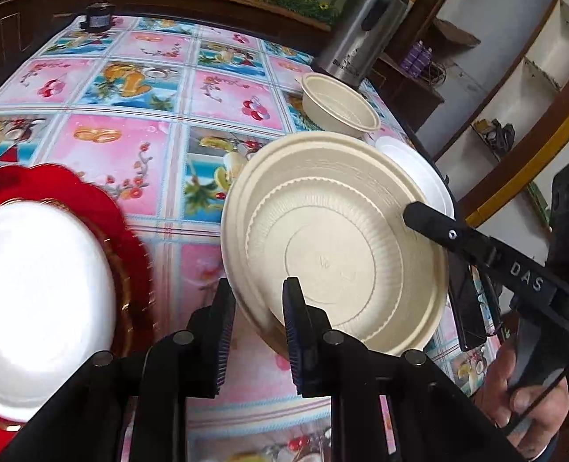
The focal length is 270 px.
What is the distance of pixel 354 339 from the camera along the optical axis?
7.9 centimetres

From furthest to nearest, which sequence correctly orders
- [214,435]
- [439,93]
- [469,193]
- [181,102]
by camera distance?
[439,93] > [469,193] > [181,102] > [214,435]

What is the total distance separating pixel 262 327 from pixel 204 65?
42.4 centimetres

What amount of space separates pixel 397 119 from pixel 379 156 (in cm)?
51.2

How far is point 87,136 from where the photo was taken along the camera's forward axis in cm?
21.5

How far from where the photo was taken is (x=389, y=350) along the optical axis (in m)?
0.142

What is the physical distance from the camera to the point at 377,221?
0.643ft

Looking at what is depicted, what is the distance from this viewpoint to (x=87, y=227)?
0.146 m

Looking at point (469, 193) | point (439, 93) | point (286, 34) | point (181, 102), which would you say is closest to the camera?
point (181, 102)

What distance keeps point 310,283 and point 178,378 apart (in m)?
0.118

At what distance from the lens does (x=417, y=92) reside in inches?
52.84

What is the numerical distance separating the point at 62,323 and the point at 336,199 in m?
0.194

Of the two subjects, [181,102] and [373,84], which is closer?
[181,102]

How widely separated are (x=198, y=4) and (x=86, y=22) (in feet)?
2.652

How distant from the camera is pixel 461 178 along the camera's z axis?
4.237ft

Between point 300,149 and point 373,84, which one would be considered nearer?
point 300,149

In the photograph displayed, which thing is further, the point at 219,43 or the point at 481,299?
the point at 219,43

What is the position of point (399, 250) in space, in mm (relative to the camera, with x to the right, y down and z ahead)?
(85, 15, 188)

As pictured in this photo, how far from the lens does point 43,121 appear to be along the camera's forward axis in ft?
0.639

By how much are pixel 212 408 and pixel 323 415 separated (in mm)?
85

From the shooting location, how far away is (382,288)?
18.1cm

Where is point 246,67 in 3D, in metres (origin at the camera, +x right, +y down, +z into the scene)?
(-0.063, -0.293, 0.422)

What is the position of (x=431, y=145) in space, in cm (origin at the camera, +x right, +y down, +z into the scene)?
(98.6, -54.2, 154.8)
